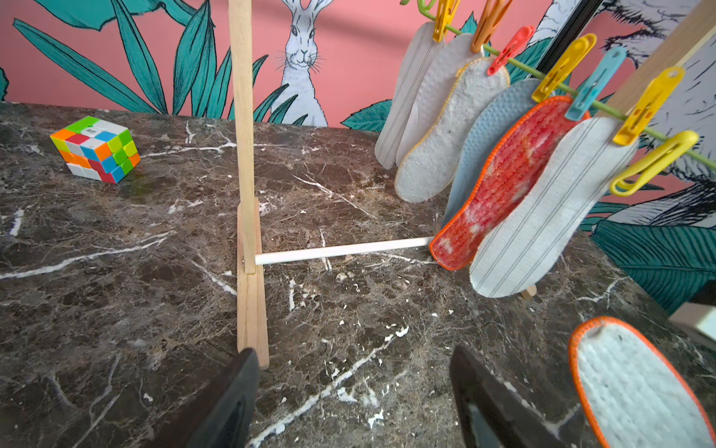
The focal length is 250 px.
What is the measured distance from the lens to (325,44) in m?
0.516

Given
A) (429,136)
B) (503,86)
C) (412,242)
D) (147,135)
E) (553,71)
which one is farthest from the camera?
(147,135)

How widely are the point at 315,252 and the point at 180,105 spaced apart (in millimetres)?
427

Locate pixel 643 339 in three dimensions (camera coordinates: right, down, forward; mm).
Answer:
(242, 95, 208)

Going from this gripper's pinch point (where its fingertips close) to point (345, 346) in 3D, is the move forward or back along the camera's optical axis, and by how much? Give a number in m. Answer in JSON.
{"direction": "forward", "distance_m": 0.194}

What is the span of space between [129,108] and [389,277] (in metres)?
0.568

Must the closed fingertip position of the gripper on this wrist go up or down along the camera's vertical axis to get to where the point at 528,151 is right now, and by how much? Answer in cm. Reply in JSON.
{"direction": "up", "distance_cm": 11.6}

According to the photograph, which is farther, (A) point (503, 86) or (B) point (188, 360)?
(A) point (503, 86)

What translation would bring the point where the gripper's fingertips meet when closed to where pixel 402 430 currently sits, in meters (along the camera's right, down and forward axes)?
(0.051, 0.150, 0.156)

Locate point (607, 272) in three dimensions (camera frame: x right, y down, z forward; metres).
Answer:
(0.519, 0.105, 0.508)

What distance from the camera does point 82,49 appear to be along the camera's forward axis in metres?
0.406

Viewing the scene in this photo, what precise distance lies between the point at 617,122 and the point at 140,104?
2.286 feet

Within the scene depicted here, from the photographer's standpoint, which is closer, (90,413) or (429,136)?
(90,413)

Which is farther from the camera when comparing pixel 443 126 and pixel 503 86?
pixel 443 126

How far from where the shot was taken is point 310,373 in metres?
0.263

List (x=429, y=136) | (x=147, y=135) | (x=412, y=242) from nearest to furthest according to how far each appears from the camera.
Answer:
(x=429, y=136) < (x=412, y=242) < (x=147, y=135)

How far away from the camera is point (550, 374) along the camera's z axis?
33.2 centimetres

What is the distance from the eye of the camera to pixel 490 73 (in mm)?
284

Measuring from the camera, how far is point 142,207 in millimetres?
340

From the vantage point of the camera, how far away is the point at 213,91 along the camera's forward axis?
0.509 meters

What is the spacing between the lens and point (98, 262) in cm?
28.1

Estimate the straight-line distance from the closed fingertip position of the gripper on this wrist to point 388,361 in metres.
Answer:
0.227

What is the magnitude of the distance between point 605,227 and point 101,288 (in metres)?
0.948

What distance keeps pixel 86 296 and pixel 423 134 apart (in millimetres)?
455

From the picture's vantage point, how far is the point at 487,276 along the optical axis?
1.029ft

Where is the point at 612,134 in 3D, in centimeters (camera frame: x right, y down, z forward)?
(21.8, -6.4, 20.9)

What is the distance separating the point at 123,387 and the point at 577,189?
0.445 meters
